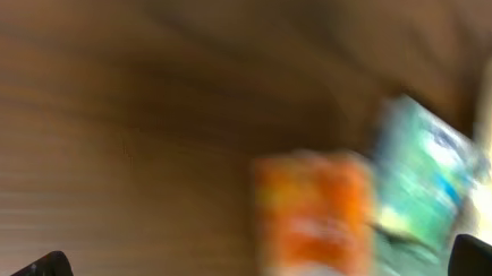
Horizontal direction for moving the orange packet at (314, 186) to the green packet at (425, 160)? (left/right)
Right.
Is the measured width of the green packet at (425, 160) below 10 cm? Answer yes or no.
Yes.
